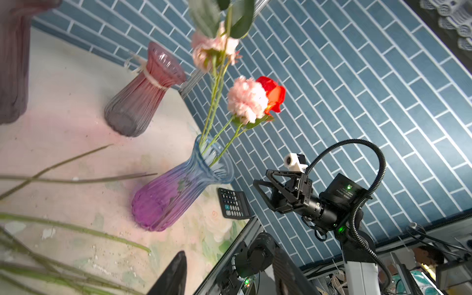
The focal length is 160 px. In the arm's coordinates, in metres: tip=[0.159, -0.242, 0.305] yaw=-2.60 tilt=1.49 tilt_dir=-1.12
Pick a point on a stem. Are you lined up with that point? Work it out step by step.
Stem: at (72, 228)
Spot straight below the gripper: below the picture
Gap right in the picture ≈ -0.064 m
Gap up in the picture ≈ 0.124 m
Picture right, in the arm's axes = (cos(yaw), sin(yaw)) = (cos(-2.60), sin(-2.60)) = (-0.857, -0.516)
Picture up, in the arm's axes = (-sin(yaw), cos(yaw)) = (0.516, -0.857)
Move = gap right × picture right + gap up × picture up = -0.064 × (-0.857, -0.516) + 0.124 × (0.516, -0.857) = (0.119, -0.073) m
Target = tip + move = (0.159, -0.242) + (0.119, -0.073) = (0.278, -0.315) m
Length of the move = √(0.119² + (-0.073)²) = 0.140 m
Lined up (within 0.02 m)? 0.140 ≥ 0.02, so no
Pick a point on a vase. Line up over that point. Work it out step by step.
Vase: at (130, 110)
Spot straight below the gripper: below the picture
Gap right in the picture ≈ -0.135 m
Gap up in the picture ≈ 0.358 m
Picture right, in the arm's axes = (cos(yaw), sin(yaw)) = (cos(-2.60), sin(-2.60)) = (-0.857, -0.516)
Picture up, in the arm's axes = (-sin(yaw), cos(yaw)) = (0.516, -0.857)
Move = gap right × picture right + gap up × picture up = -0.135 × (-0.857, -0.516) + 0.358 × (0.516, -0.857) = (0.300, -0.237) m
Target = tip + move = (0.159, -0.242) + (0.300, -0.237) = (0.459, -0.479) m
Length of the move = √(0.300² + (-0.237)²) = 0.382 m
Lined up to begin with (within 0.02 m)? 0.382 ≥ 0.02, so no
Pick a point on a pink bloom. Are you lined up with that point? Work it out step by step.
Pink bloom: at (248, 100)
Spot straight below the gripper: below the picture
Gap right in the picture ≈ 0.010 m
Gap up in the picture ≈ 0.238 m
Picture right, in the arm's axes = (cos(yaw), sin(yaw)) = (cos(-2.60), sin(-2.60)) = (-0.857, -0.516)
Picture up, in the arm's axes = (-sin(yaw), cos(yaw)) = (0.516, -0.857)
Move = gap right × picture right + gap up × picture up = 0.010 × (-0.857, -0.516) + 0.238 × (0.516, -0.857) = (0.114, -0.209) m
Target = tip + move = (0.159, -0.242) + (0.114, -0.209) = (0.273, -0.451) m
Length of the move = √(0.114² + (-0.209)²) = 0.238 m
Lined up (within 0.02 m)? 0.238 ≥ 0.02, so no
